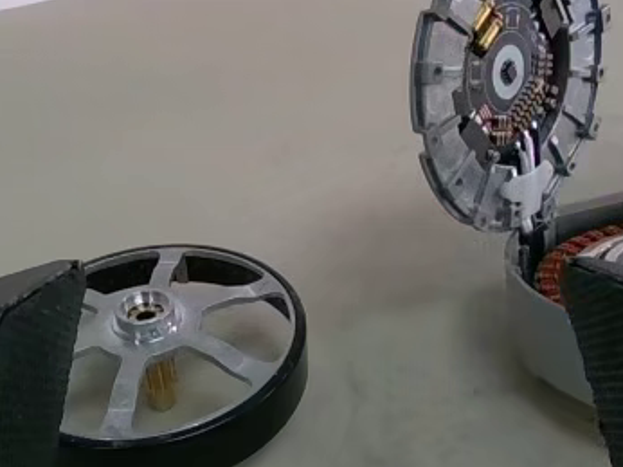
Relative to the camera, point <299, 256> sits at a depth of 269 mm.
Relative to the camera, point <379, 348> sits at a depth of 226 mm.
Relative to the camera, point <152, 278> sits at a depth of 228 mm.
Relative to the camera, point <400, 316> sits at a depth of 238 mm.
